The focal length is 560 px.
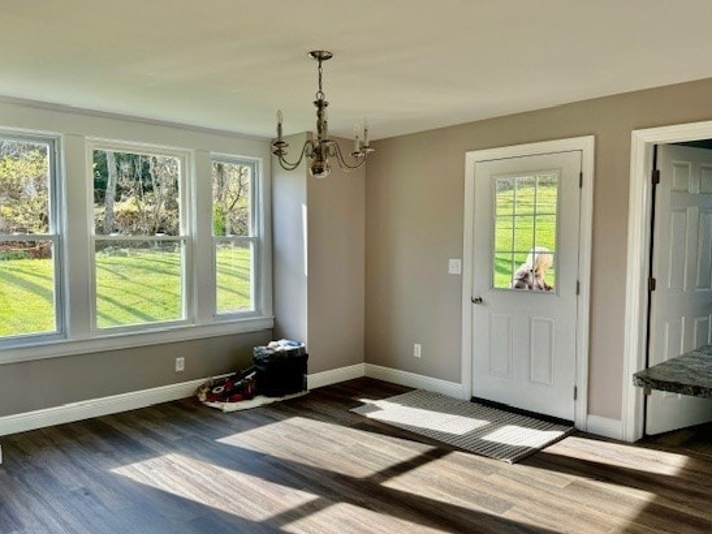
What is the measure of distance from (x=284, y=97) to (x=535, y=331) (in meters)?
2.54

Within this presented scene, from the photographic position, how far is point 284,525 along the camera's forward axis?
269cm

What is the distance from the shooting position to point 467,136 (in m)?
4.68

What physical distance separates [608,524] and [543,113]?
9.22ft

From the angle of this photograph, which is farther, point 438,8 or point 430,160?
point 430,160

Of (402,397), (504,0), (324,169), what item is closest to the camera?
(504,0)

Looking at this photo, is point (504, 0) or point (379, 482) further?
point (379, 482)

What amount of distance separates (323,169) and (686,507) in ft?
8.41

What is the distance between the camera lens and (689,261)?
394 cm

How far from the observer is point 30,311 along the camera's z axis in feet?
13.3

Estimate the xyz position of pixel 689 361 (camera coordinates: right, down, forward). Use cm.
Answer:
(115, 33, 194)

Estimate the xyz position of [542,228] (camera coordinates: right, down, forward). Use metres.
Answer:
(1.41, -0.29, 4.25)

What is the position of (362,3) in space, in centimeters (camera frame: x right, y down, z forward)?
(3, -107, 230)

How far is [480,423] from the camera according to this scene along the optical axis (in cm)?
417

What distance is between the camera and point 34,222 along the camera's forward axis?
4077 mm

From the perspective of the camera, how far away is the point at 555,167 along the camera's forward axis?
413cm

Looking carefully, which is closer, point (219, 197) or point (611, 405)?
point (611, 405)

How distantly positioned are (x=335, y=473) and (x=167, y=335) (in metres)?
2.14

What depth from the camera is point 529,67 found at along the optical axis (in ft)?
10.4

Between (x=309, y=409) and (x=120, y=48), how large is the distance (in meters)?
2.94

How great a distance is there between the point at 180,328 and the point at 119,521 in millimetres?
2214

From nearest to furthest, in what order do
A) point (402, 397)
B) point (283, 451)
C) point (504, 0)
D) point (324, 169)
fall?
point (504, 0)
point (324, 169)
point (283, 451)
point (402, 397)

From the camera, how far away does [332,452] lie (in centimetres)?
362
